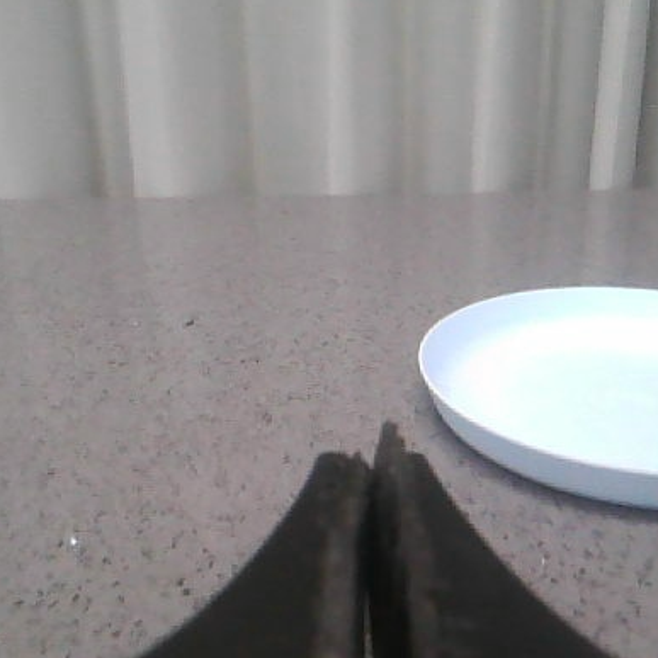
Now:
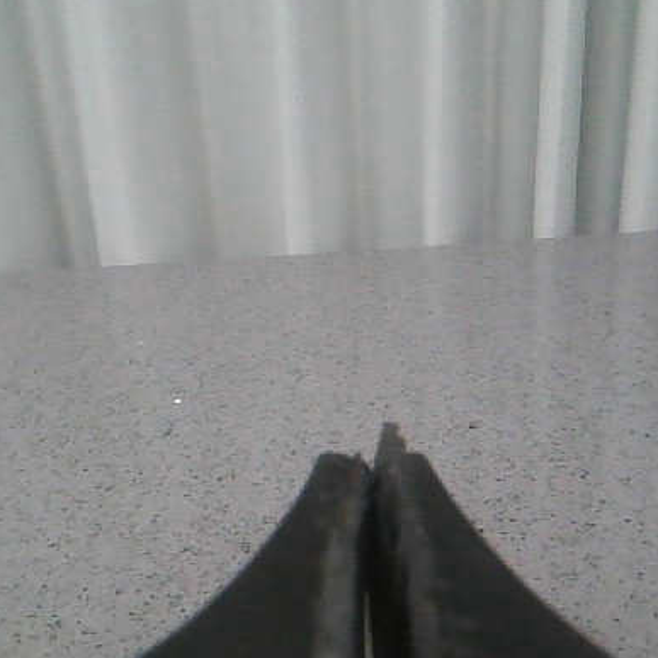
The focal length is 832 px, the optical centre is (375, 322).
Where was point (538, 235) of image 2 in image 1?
[594, 186]
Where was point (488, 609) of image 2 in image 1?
on the gripper
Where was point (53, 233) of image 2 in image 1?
[88, 164]
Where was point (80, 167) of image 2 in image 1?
[120, 94]
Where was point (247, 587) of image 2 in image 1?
on the gripper
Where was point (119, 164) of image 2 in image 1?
[160, 89]
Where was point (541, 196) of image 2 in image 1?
[600, 147]
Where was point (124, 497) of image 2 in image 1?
[139, 378]
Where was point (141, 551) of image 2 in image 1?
[152, 424]
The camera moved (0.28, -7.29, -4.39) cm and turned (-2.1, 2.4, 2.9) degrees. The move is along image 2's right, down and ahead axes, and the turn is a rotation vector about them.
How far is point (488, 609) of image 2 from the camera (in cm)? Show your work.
Same point in image 1: it moves with the camera, so can't triangulate
Depth by eye ≈ 7.8 cm
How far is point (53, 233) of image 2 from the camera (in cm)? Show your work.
Same point in image 1: (88, 164)
Lens distortion: small
Without the rotation = (88, 164) rotated by (2.1, -2.4, -2.9) degrees = (37, 145)
Disparity in y = 145 - 233 = -88 px
Pixels from centre = 145 - 322 = -177 px
Depth = (focal length · move down - pixels from centre · move ahead) / disparity = (832 · (-7.29) - (-177) · (-4.39)) / (-88) = (-6065.28 - 777.03) / (-88) = -6842.31 / (-88) = 77.8 cm
